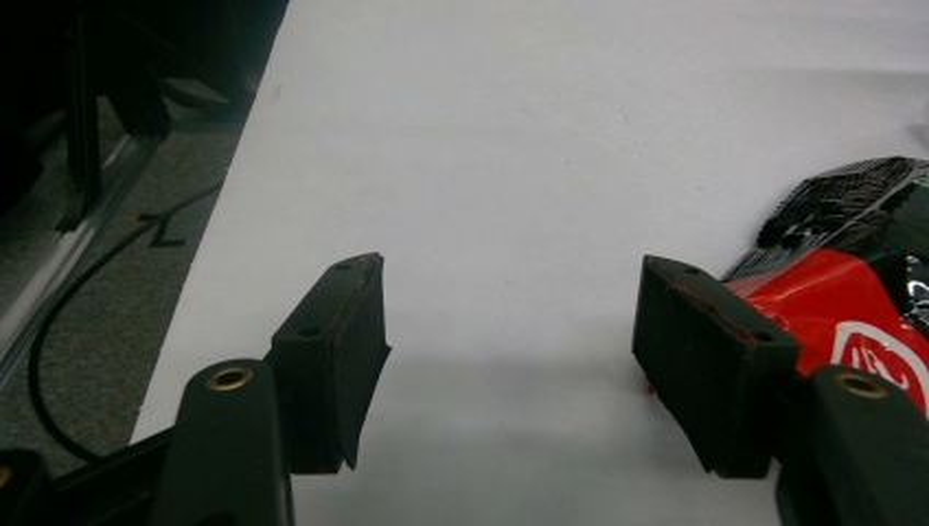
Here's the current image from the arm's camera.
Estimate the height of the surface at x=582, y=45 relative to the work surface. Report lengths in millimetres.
0

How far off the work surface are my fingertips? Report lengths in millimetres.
26

